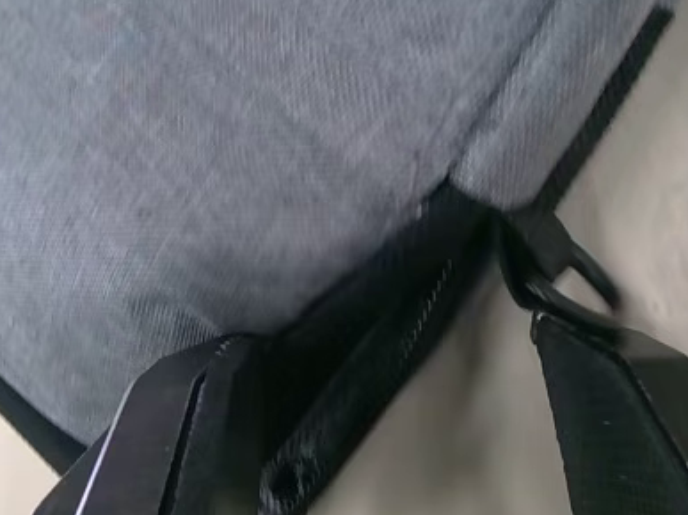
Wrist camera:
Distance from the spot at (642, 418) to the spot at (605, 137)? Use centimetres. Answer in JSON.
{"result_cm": 5.1}
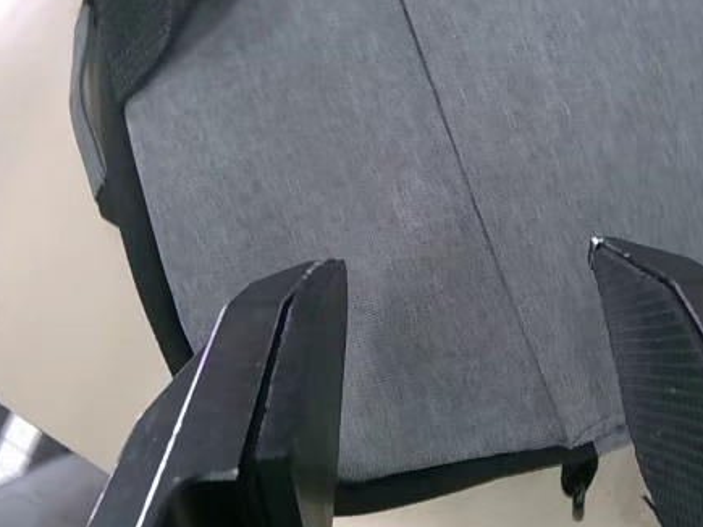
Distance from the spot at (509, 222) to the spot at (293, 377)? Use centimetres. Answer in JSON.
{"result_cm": 6.6}
